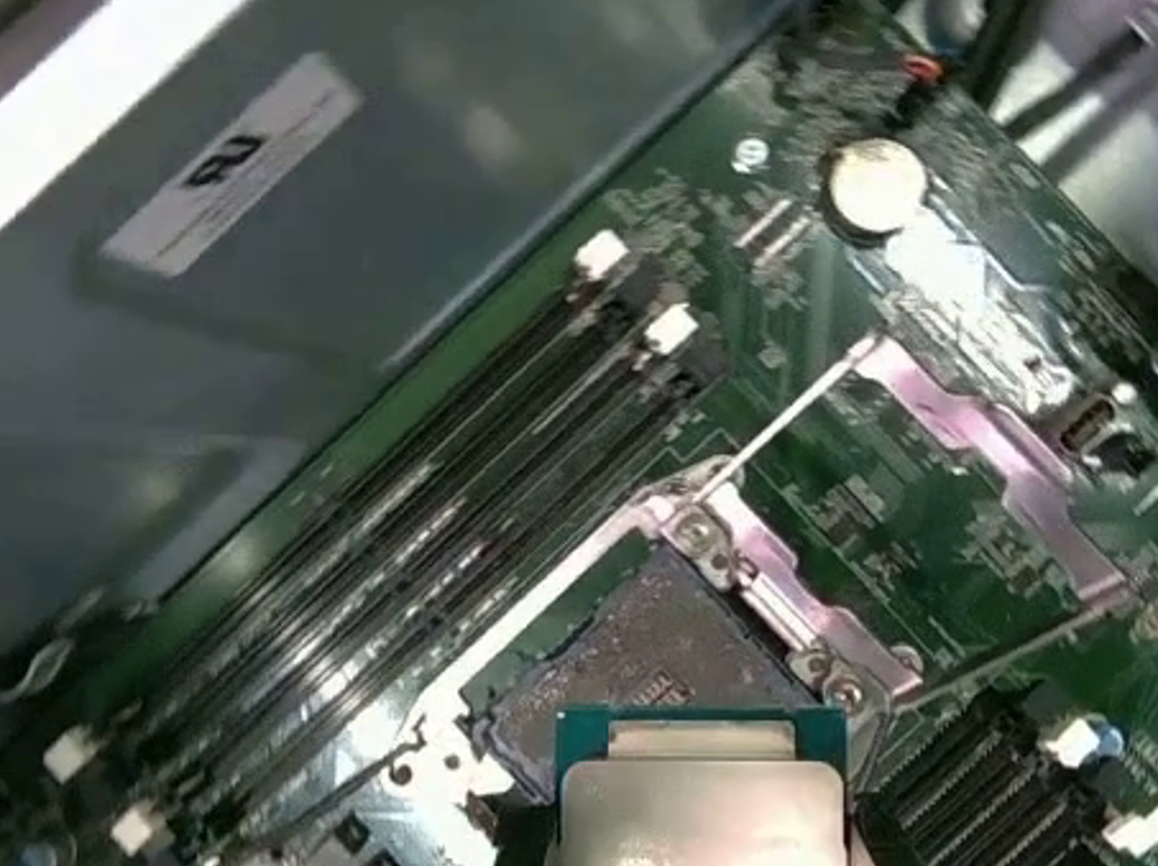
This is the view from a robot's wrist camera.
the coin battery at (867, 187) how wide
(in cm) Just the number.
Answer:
2.2
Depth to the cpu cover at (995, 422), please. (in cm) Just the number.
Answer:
21.6
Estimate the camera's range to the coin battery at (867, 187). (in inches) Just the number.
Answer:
8.4
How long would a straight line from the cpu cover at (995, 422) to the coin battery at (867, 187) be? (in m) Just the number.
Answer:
0.057
